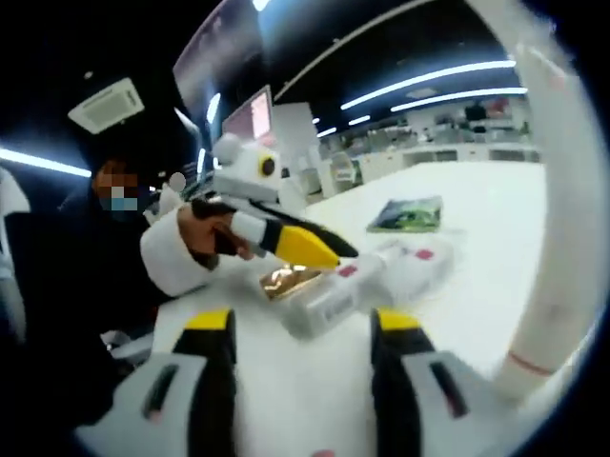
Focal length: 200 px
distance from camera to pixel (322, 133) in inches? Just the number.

183.8

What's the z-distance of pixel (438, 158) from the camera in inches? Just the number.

86.4

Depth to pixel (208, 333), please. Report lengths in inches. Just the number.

3.1

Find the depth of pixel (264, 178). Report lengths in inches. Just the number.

9.0

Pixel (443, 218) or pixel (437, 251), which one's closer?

pixel (437, 251)

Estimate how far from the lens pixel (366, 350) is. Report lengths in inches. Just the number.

4.5

